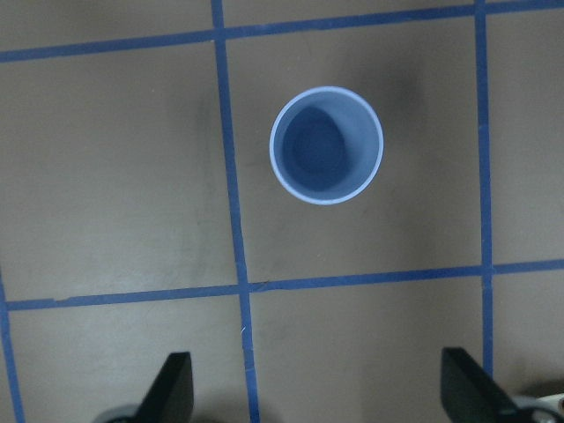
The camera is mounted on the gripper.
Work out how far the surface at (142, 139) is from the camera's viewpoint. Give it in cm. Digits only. 38.1
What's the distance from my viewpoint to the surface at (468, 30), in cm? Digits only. 36.2
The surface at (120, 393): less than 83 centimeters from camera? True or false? true
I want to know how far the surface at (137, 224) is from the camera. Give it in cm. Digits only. 39.2
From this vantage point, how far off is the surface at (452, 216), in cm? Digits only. 38.5
